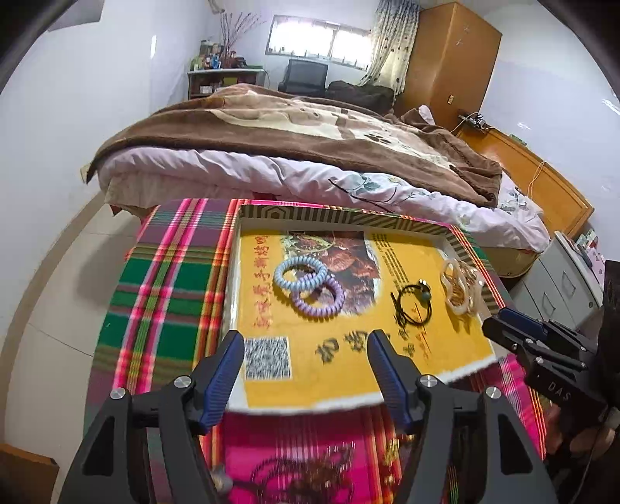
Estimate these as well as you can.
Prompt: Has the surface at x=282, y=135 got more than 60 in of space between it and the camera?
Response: nope

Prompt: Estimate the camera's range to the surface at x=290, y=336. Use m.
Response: 0.208 m

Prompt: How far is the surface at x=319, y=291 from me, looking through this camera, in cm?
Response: 24.8 cm

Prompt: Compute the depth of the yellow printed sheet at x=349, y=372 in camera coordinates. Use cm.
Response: 19.4 cm

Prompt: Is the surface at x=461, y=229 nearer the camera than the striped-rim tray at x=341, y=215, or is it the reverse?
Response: the striped-rim tray at x=341, y=215

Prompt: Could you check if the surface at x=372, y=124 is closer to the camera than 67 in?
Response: yep

